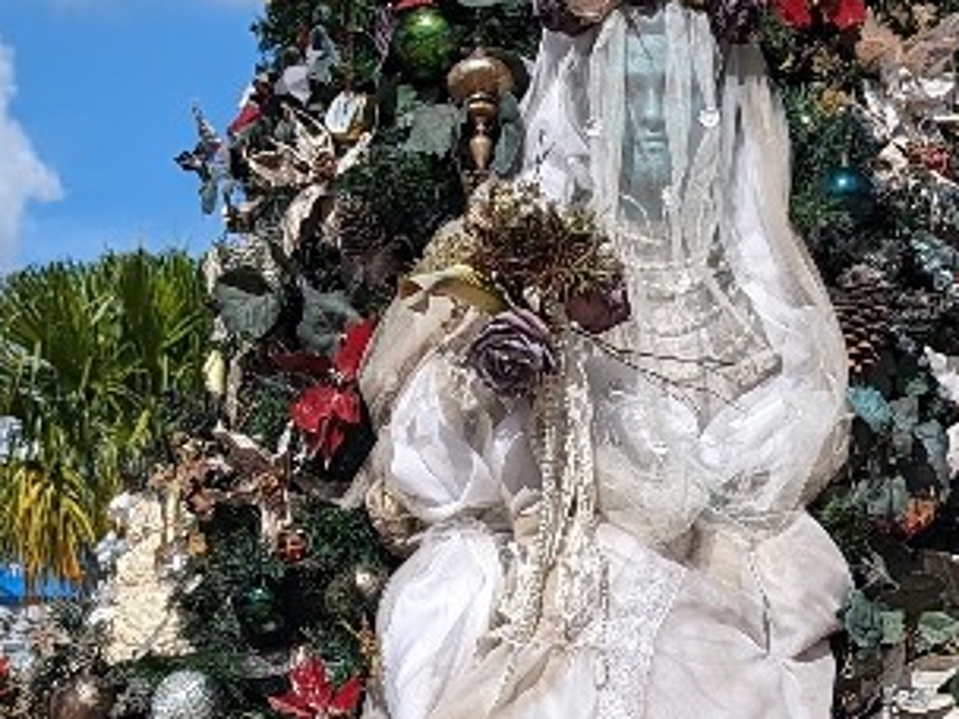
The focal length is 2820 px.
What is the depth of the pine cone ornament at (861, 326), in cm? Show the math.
Endpoints: (850, 264), (876, 365)
True size ~ 16.4 cm
Apparent size = sqrt((876 - 850)**2 + (365 - 264)**2) = 104 px
Depth = focal length * true size / apparent size = 2820 * 16.4 / 104 = 444.7 cm
